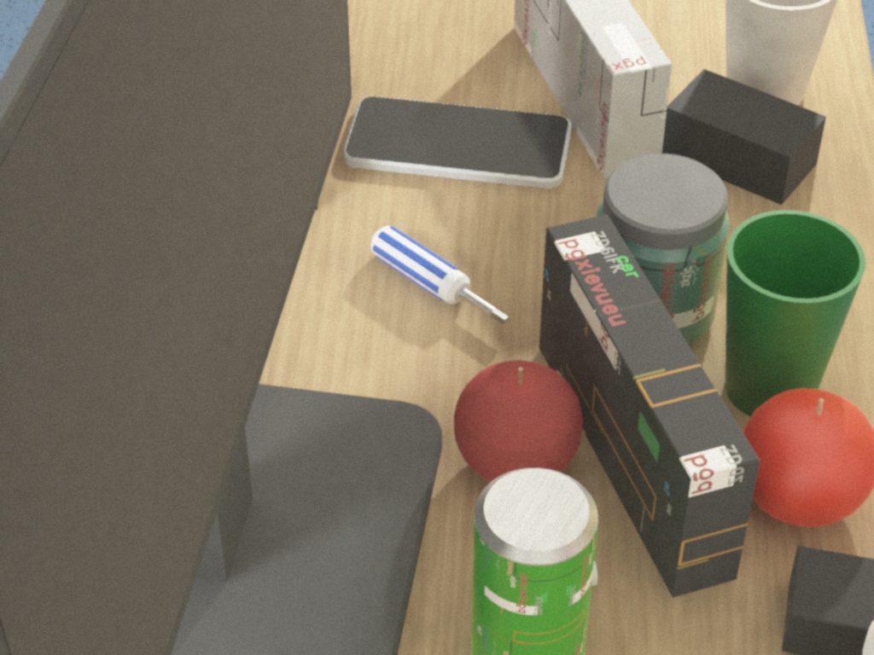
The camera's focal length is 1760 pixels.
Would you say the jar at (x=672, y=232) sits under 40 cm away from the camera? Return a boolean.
false
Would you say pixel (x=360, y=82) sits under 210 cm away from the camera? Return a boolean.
true
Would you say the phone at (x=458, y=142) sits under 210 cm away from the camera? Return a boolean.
true
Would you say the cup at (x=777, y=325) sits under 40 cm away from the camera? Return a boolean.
false
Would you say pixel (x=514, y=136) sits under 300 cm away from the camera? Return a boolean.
true
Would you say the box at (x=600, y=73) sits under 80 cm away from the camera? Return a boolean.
false
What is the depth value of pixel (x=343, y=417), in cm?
95.6 cm
